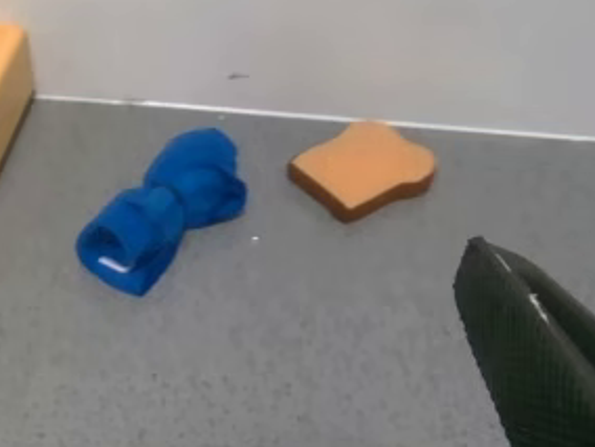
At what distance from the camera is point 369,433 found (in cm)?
29.9

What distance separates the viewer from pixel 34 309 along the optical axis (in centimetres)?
32.3

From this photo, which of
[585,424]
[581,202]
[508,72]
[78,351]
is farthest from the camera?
[508,72]

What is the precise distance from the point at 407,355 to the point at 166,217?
0.447ft

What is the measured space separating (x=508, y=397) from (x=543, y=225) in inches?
13.28

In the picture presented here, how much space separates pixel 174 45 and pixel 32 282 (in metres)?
0.199

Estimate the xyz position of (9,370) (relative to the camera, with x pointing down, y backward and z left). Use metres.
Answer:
(0.067, -0.292, 0.132)

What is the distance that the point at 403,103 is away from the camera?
0.493m

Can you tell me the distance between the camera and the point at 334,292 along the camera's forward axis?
1.191 feet

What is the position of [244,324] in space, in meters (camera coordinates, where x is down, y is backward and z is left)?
(0.050, -0.336, 0.027)

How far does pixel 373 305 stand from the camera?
0.360m

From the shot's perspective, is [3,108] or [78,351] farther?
[3,108]

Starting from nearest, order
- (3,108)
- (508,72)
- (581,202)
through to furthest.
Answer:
1. (3,108)
2. (581,202)
3. (508,72)

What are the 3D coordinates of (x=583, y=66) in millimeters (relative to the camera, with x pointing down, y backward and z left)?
(-97, -481, -175)

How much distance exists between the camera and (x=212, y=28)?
0.452m

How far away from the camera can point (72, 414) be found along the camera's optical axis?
11.04 inches

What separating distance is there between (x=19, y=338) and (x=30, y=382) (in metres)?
0.028

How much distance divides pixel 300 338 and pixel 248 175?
134 mm

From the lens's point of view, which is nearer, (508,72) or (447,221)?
(447,221)

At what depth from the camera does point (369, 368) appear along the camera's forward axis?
0.327 metres

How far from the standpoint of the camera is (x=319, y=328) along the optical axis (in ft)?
1.121

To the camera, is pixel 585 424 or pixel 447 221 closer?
pixel 585 424

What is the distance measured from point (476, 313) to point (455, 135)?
0.389m
